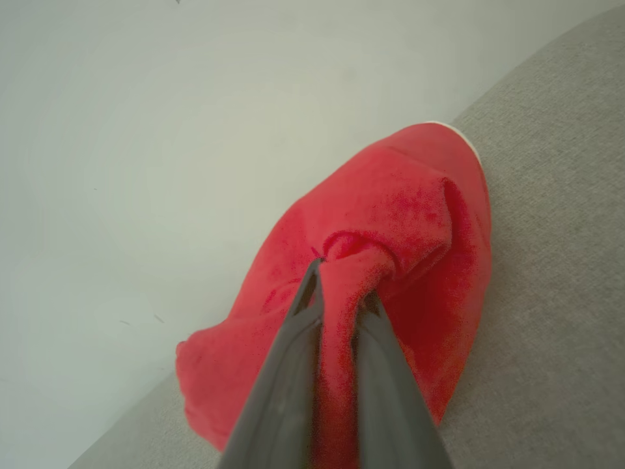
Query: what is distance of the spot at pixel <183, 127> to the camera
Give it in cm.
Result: 34.6cm
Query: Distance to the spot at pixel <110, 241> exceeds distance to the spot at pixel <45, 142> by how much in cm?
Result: 7.0cm
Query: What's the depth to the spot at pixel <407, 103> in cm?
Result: 33.0cm
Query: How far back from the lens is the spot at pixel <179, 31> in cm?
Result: 29.9cm
